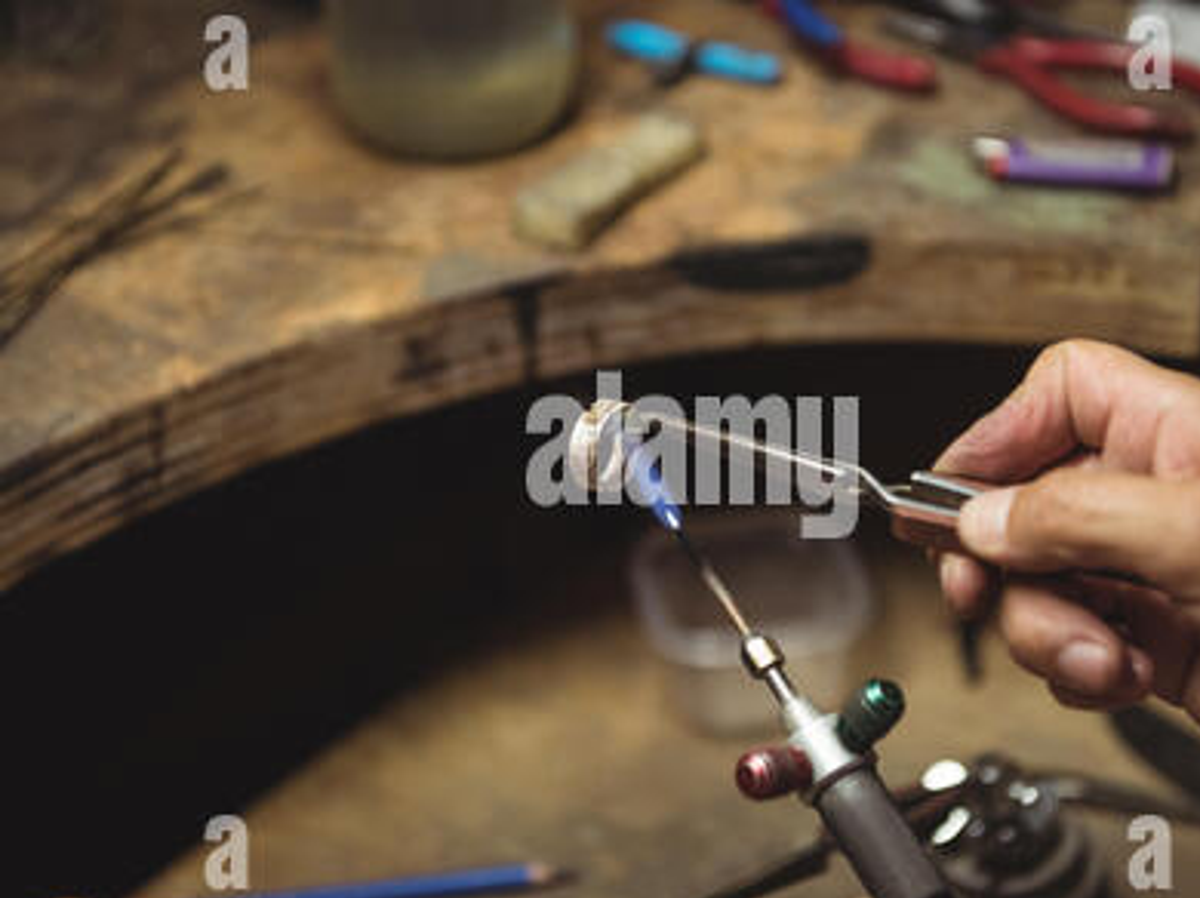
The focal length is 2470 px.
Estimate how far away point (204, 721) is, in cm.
96.2
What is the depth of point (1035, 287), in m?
0.79
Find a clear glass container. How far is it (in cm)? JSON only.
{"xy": [770, 604], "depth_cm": 103.2}
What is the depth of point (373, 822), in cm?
89.8
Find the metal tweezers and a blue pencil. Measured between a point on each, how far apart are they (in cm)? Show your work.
Metal tweezers: at (900, 499), depth: about 63.8 cm
Blue pencil: at (349, 896), depth: about 82.9 cm
Gap across the image: about 21.5 cm
Depth gap = 82.9 - 63.8 = 19.1 cm
Distance = sqrt(gap across the image^2 + depth gap^2) = sqrt(21.5^2 + 19.1^2) = 28.8 cm
